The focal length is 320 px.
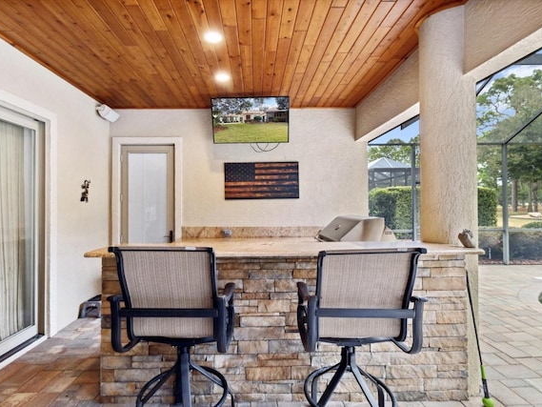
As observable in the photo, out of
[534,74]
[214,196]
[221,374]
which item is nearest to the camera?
[221,374]

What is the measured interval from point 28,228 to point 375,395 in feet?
10.4

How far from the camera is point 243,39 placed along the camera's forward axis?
2.43 metres

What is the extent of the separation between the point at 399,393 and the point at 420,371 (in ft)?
0.63

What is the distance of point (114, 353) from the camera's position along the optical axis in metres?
1.98

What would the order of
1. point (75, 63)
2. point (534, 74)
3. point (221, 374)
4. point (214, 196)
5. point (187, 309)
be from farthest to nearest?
1. point (534, 74)
2. point (214, 196)
3. point (75, 63)
4. point (221, 374)
5. point (187, 309)

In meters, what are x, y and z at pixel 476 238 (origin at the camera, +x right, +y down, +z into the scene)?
(1.30, 0.22, 2.05)

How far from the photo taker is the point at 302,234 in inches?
166

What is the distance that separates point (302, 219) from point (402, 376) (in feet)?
7.91

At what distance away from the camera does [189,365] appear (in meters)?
1.75

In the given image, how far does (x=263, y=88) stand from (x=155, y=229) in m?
2.28

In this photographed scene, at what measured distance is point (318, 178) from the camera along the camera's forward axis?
425cm

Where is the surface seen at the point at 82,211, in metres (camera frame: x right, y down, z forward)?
(-2.12, 0.09, 3.51)

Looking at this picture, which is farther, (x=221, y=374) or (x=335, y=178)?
(x=335, y=178)

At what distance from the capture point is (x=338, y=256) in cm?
150

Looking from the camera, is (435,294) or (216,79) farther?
(216,79)

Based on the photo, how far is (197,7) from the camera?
2.01m

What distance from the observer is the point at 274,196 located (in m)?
4.21

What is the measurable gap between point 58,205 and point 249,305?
2333mm

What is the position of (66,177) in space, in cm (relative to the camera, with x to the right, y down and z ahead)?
(-212, -27, 323)

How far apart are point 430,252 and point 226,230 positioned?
8.92 ft

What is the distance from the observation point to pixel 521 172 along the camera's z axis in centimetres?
646

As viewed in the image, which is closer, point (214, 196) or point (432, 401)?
point (432, 401)
